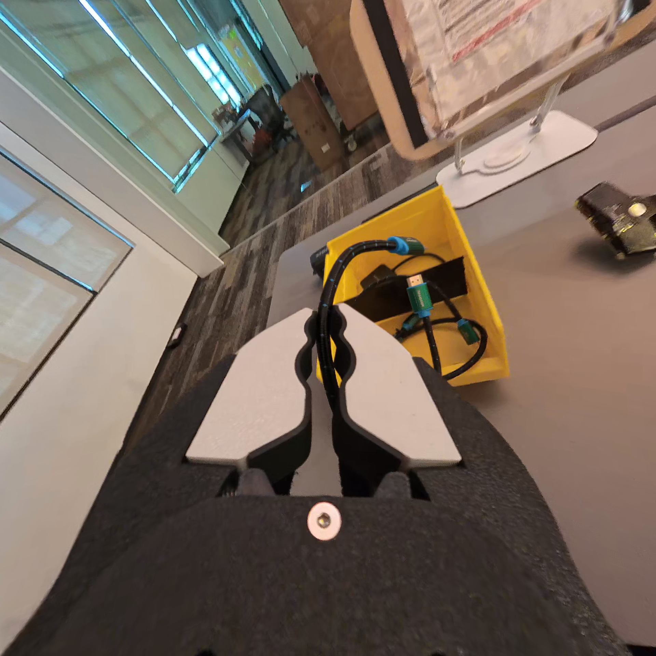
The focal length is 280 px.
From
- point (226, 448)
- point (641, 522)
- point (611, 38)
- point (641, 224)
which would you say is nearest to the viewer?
point (226, 448)

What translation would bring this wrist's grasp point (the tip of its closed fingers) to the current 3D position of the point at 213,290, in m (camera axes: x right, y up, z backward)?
(-1.269, 0.406, -2.906)

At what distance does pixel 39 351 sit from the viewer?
6.636ft

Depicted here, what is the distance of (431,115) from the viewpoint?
421mm

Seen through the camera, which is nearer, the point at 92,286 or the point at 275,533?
the point at 275,533

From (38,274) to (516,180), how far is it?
3.124m

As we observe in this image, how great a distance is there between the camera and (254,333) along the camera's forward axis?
82.67 inches

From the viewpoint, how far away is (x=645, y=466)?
23.3 cm

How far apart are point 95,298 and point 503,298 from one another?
3.065 m

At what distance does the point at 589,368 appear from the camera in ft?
0.949

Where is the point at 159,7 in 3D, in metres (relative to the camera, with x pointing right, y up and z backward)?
(-2.961, 5.649, -4.844)

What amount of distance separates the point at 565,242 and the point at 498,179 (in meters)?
0.202

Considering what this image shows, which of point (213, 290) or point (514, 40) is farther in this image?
point (213, 290)

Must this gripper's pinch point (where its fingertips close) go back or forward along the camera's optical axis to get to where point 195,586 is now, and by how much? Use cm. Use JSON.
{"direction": "back", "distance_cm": 10.2}

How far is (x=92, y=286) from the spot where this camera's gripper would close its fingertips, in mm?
3166

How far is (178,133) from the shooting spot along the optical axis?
4267 mm

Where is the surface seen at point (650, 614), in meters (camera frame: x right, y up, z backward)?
(0.229, -0.204, -0.195)

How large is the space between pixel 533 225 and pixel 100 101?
15.886ft

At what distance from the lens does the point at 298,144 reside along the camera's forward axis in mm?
4592

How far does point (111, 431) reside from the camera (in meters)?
2.160

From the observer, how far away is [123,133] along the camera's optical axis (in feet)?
11.104

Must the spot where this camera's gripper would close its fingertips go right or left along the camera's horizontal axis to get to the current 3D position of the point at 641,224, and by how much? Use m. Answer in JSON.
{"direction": "right", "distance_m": 0.350}

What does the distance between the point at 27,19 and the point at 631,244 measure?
5279 millimetres

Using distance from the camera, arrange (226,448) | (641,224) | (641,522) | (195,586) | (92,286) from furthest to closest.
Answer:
(92,286) → (641,224) → (641,522) → (226,448) → (195,586)

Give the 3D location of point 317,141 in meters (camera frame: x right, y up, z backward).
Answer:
(-0.112, 2.008, -2.970)

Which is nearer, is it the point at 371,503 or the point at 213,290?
the point at 371,503

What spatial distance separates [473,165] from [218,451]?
0.691 metres
